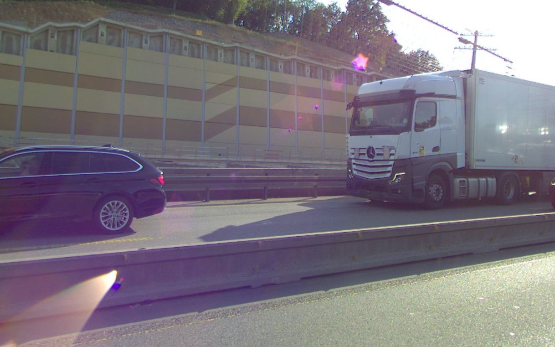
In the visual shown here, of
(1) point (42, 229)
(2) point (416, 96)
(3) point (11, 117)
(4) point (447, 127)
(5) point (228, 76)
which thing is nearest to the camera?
(1) point (42, 229)

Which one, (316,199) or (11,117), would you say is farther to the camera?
(11,117)

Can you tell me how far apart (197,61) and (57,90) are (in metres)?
16.8

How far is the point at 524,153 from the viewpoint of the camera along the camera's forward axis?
15.5m

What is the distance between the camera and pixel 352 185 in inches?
534

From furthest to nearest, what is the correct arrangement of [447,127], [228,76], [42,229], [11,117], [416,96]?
[228,76], [11,117], [447,127], [416,96], [42,229]

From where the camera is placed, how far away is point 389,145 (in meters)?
12.4

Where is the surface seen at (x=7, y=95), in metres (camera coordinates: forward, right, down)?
(41.73, -25.89, -7.15)

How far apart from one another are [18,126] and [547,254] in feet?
150

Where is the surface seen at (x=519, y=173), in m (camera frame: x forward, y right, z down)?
(16.14, 8.48, 0.00)

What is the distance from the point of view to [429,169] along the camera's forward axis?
13.7 m

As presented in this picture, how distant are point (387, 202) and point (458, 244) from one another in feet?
21.0

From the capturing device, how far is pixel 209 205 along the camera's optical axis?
37.0ft

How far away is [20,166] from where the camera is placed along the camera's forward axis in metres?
7.85

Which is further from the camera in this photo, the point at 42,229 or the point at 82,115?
the point at 82,115

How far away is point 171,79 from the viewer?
52.1 metres

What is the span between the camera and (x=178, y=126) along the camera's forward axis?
171ft

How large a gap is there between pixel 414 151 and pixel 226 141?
44.9 metres

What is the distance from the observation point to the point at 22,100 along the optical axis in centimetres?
4248

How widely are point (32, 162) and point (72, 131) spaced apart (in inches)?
1637

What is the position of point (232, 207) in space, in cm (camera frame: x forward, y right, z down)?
(1123, -114, 82)

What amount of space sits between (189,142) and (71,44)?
51.8ft

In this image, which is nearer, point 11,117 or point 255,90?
point 11,117
